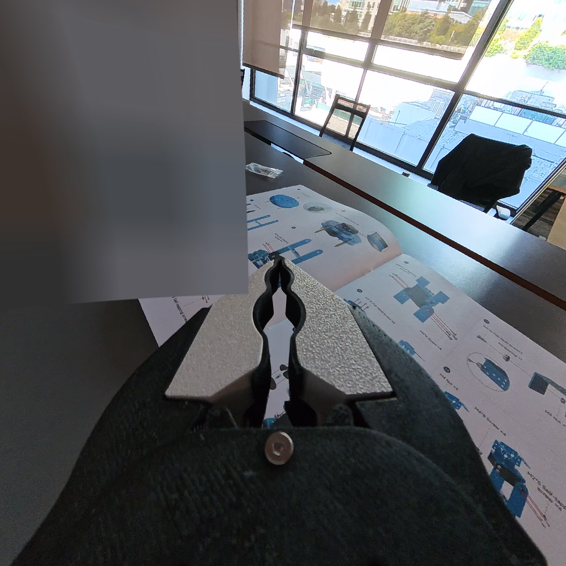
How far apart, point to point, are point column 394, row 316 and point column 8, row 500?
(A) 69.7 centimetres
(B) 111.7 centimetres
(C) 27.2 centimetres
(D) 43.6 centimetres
(C) 27.2 centimetres
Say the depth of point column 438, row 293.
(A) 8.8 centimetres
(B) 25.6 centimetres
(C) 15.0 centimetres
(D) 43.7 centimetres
(B) 25.6 centimetres
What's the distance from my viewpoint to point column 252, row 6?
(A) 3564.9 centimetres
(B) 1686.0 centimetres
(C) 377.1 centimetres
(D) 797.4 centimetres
(C) 377.1 centimetres
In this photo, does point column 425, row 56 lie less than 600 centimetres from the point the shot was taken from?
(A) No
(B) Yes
(B) Yes
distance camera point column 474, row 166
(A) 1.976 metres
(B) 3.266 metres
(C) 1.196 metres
(A) 1.976 metres
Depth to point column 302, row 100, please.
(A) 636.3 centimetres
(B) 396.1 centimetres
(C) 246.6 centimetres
(B) 396.1 centimetres
